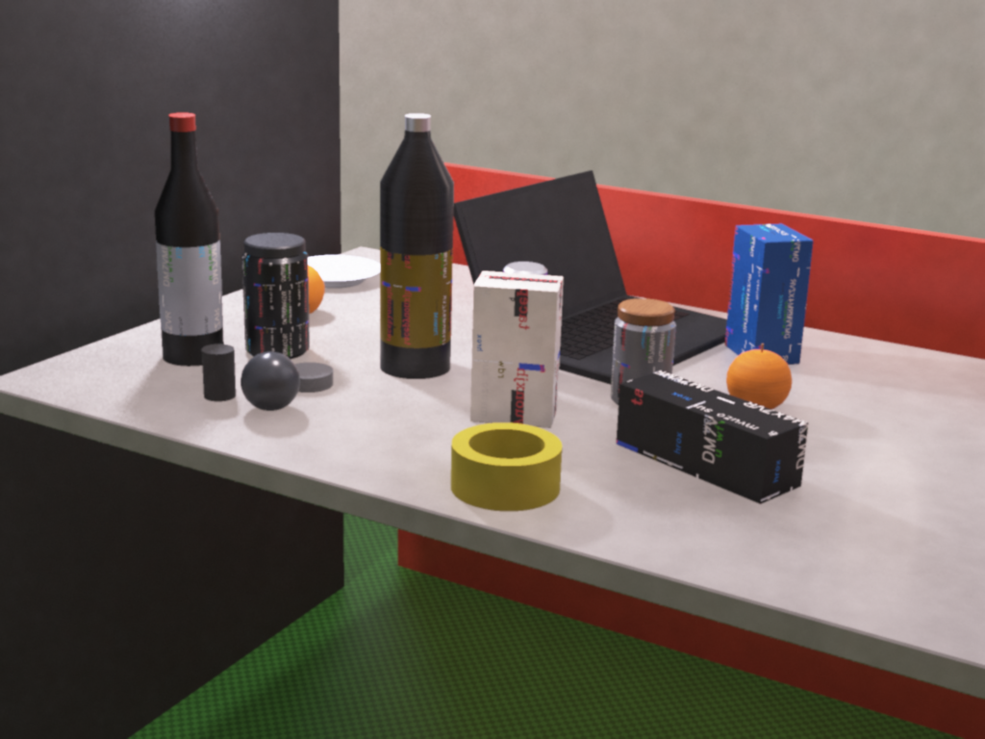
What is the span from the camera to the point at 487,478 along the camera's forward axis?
131.5cm

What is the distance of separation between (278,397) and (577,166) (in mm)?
2956

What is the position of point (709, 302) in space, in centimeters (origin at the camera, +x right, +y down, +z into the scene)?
(33.4, -10.3, 211.1)

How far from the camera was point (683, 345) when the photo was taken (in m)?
1.77

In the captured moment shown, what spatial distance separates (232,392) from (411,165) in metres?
0.33

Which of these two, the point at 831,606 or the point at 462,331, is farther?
the point at 462,331

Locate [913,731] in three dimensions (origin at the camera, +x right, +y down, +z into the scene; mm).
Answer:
(650, 559, 2117)

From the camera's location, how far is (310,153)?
215.9 cm

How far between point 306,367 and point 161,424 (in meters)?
0.21

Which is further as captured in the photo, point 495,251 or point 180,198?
point 495,251

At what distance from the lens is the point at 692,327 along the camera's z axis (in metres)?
1.85

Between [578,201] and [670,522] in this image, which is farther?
[578,201]

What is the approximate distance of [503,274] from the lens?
5.013 ft

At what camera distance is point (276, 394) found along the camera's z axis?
1518 millimetres

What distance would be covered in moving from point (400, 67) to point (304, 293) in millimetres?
2531

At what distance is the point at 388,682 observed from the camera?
7.231 feet

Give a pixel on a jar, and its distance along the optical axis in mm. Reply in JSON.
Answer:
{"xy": [276, 294], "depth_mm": 1677}

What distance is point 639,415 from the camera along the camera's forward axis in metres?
1.45
